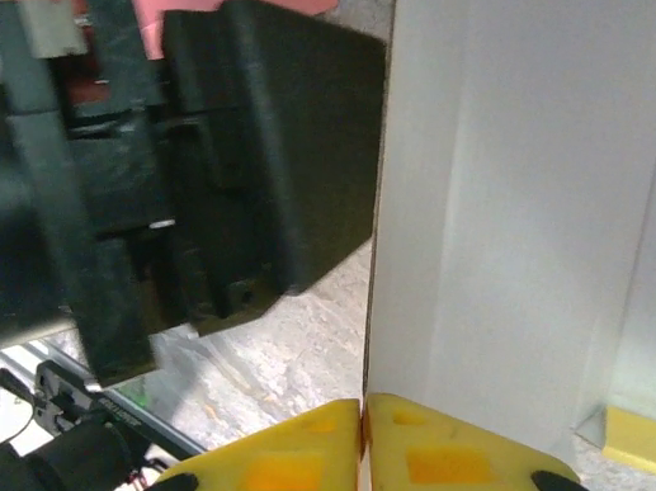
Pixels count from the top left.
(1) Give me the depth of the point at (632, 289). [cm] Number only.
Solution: 22.7
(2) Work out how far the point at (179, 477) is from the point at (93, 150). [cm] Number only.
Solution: 5.0
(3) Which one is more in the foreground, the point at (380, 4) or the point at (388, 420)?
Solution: point at (388, 420)
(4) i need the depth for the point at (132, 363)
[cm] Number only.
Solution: 8.1
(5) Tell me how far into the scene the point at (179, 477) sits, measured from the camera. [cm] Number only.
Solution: 6.5
